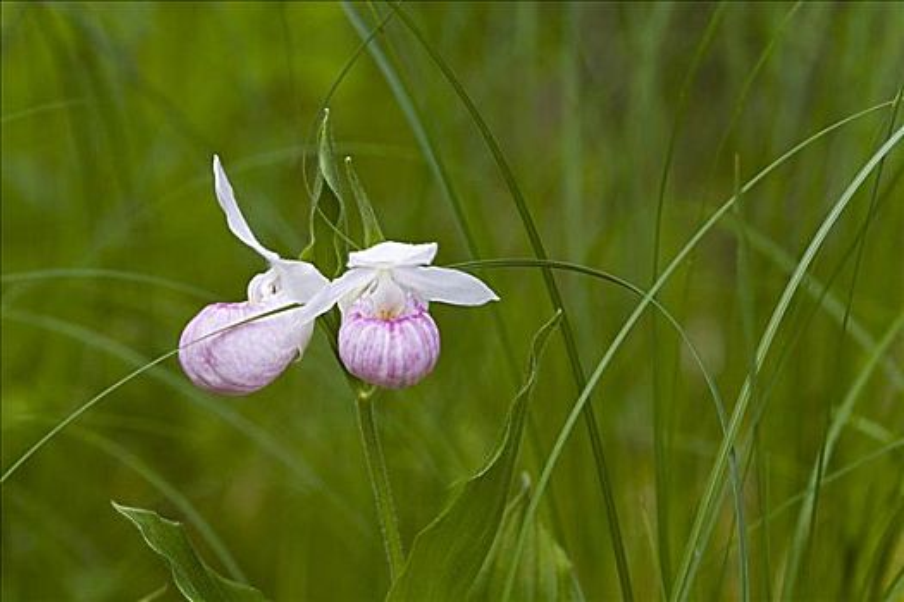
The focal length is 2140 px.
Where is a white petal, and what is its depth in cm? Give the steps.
Location: (236, 214)
Opposite edges: (214, 155), (267, 260)
Size in pixels = √((267 − 214)² + (260 − 155)²) = 118 px
True size ≈ 3.9 cm
Depth = focal length × true size / size in pixels = 2140 × 3.9 / 118 = 70.7 cm
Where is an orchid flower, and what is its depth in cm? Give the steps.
Location: (228, 325)
Opposite edges: (219, 159), (235, 394)
Size in pixels = √((235 − 219)² + (394 − 159)²) = 236 px
True size ≈ 7.6 cm
Depth = focal length × true size / size in pixels = 2140 × 7.6 / 236 = 68.9 cm
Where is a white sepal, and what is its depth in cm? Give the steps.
Location: (445, 286)
Opposite edges: (393, 274), (498, 296)
Size in pixels = √((498 − 393)² + (296 − 274)²) = 107 px
True size ≈ 3.5 cm
Depth = focal length × true size / size in pixels = 2140 × 3.5 / 107 = 70.0 cm
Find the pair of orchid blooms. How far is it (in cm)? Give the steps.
Location: (359, 293)
Opposite edges: (183, 331), (496, 296)
Size in pixels = √((496 − 183)² + (331 − 296)²) = 315 px
True size ≈ 10.2 cm
Depth = focal length × true size / size in pixels = 2140 × 10.2 / 315 = 69.3 cm
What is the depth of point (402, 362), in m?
0.672
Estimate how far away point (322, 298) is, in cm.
69.6
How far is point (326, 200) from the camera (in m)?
0.701
